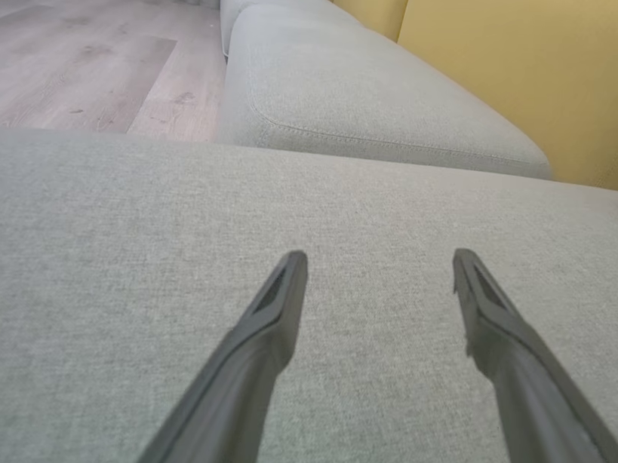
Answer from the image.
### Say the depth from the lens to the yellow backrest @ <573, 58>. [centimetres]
62.2 centimetres.

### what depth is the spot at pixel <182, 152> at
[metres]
0.293 metres.

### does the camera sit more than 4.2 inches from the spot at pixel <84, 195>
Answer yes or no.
Yes.

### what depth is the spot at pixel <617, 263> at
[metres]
0.244 metres.

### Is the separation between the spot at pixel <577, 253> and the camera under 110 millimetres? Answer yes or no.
No.

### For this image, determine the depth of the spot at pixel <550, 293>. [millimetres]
201 millimetres.

